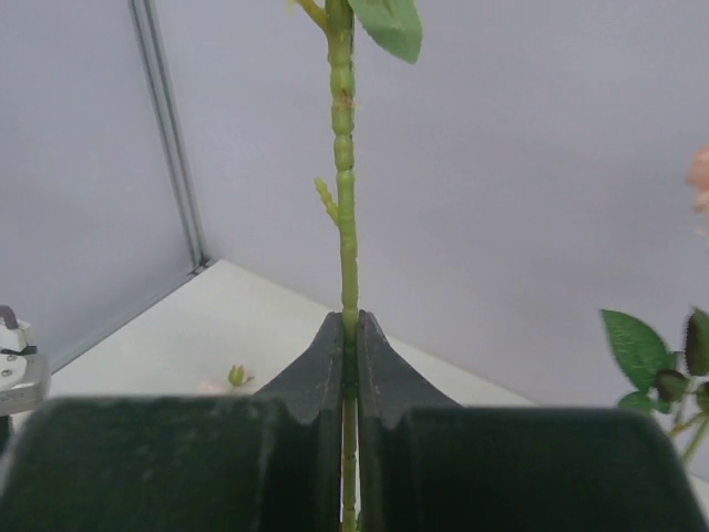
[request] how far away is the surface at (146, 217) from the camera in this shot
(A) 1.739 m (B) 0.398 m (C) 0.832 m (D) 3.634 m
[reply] C
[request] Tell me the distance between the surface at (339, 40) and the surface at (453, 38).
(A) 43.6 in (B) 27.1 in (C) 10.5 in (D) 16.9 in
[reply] D
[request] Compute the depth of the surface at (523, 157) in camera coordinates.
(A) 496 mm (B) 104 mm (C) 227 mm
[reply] A
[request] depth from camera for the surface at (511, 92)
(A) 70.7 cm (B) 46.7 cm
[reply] B
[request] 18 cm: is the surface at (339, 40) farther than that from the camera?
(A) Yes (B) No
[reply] B
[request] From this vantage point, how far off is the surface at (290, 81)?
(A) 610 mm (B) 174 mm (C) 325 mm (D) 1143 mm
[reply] A
